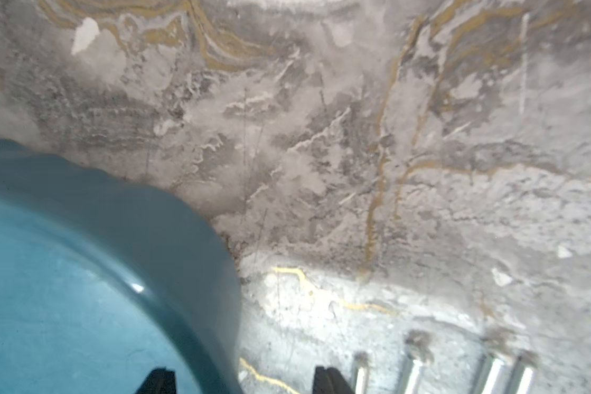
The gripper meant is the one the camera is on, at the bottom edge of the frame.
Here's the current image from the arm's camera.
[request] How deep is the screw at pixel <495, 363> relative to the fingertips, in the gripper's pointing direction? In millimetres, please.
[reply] 19 millimetres
